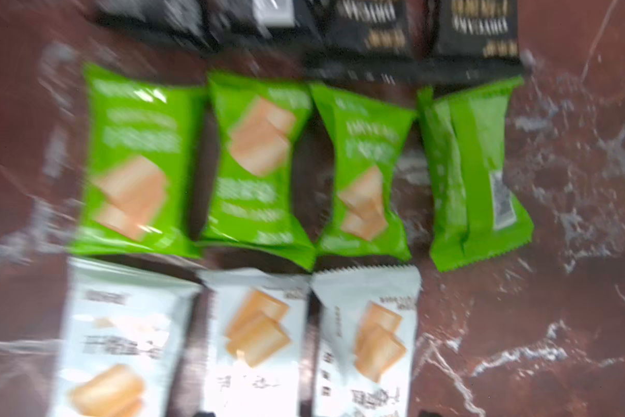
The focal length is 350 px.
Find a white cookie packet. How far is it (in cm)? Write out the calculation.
Position in the image: (259, 302)
Endpoints: (207, 366), (299, 366)
Apparent size = 299 - 207 = 92 px
Real size ~ 4.1 cm
Distance = focal length * real size / apparent size = 350 * 4.1 / 92 = 15.6 cm
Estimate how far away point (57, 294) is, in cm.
16.1
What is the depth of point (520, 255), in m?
0.192
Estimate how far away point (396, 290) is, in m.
0.170
